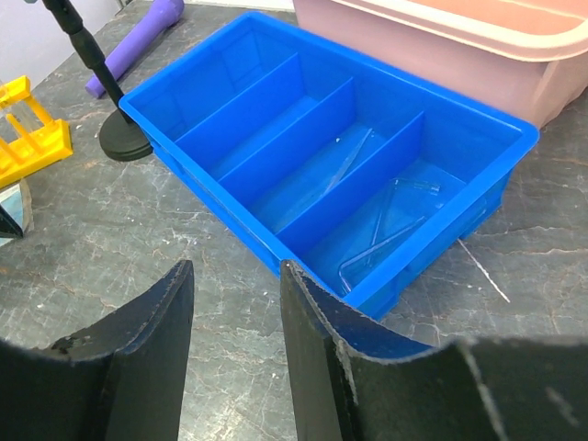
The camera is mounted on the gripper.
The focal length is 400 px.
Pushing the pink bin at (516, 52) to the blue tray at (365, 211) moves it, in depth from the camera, farther
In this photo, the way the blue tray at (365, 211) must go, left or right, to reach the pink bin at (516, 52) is right.
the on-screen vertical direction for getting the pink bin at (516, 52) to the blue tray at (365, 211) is down
